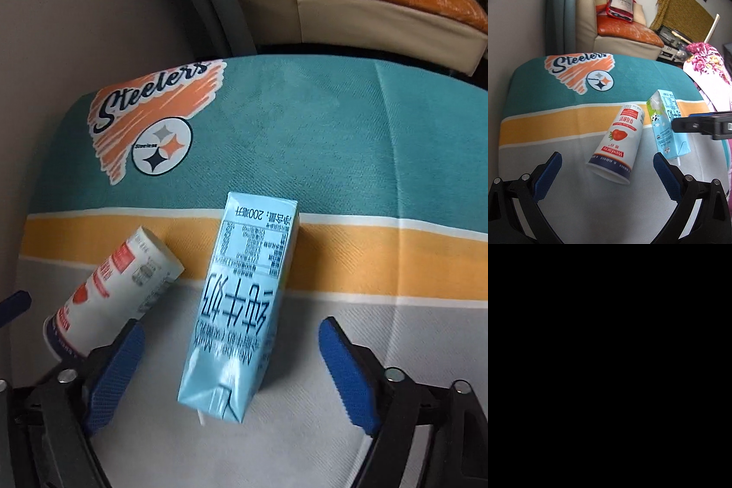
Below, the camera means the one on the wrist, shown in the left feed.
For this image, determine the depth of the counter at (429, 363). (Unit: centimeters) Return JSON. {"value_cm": 13.3}
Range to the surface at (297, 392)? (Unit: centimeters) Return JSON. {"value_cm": 15.1}
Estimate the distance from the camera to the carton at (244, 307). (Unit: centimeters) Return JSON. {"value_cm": 12.4}
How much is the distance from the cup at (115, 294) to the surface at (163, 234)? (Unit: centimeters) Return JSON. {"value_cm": 6.3}
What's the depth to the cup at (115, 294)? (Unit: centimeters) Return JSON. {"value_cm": 15.2}
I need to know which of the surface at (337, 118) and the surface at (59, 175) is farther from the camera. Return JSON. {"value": "surface at (59, 175)"}
